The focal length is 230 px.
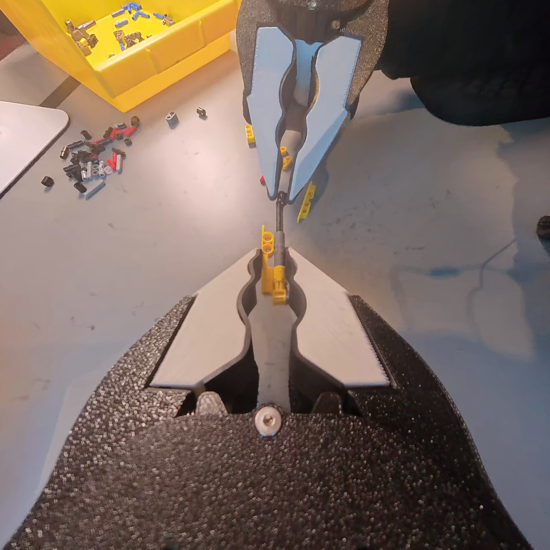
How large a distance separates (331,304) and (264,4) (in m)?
0.188

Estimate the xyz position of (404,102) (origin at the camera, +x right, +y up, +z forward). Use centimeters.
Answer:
(15.0, 19.9, 26.6)

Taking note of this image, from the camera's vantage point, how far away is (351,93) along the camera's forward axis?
14.3 centimetres

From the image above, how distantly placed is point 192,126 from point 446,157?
0.278 m

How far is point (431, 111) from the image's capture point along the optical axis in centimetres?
25.5

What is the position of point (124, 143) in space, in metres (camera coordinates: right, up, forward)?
(-0.175, 0.153, 0.269)

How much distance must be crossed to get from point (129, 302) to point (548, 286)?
0.322m

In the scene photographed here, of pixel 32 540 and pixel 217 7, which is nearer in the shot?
pixel 32 540

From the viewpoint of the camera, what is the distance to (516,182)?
21.1cm

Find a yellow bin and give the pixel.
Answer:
(166,68)

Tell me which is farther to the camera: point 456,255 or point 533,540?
point 456,255

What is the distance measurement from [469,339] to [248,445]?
0.181 meters

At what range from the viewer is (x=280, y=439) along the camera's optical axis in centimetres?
5.1

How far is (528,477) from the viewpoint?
0.129 m

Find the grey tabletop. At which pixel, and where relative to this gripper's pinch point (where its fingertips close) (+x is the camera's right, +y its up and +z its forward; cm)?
(149, 267), offset (-10.9, -0.8, 4.7)

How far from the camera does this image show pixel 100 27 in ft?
1.263

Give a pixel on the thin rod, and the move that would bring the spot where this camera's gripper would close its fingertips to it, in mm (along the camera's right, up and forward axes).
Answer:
(280, 218), offset (3, 23, 3)

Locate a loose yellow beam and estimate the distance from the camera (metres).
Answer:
(306, 202), 0.210 metres

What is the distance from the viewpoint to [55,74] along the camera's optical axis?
0.340 m

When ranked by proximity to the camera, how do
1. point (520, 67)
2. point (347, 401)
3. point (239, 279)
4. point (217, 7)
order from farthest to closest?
1. point (217, 7)
2. point (520, 67)
3. point (239, 279)
4. point (347, 401)

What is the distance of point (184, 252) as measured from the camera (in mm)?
204
